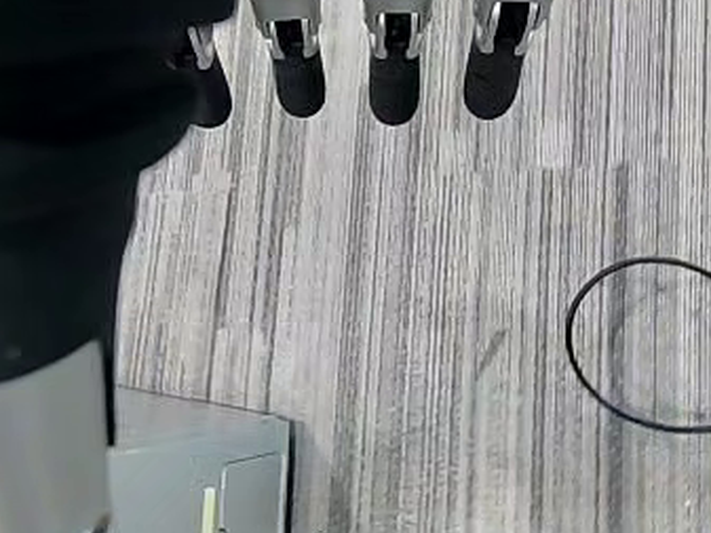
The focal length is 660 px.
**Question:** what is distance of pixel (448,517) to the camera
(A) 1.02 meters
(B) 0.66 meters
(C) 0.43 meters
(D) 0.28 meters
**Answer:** B

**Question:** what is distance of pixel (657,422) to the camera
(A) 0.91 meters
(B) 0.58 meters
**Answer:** B

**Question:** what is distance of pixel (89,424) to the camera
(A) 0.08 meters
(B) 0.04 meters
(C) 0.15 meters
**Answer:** A

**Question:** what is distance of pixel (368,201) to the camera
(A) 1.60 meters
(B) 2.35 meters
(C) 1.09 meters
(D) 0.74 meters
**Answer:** D

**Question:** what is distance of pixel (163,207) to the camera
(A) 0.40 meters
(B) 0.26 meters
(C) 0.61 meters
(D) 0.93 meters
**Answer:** D

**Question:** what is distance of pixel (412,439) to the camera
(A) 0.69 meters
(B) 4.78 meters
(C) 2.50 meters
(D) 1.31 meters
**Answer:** A

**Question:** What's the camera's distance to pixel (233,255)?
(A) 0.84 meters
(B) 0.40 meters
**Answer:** A

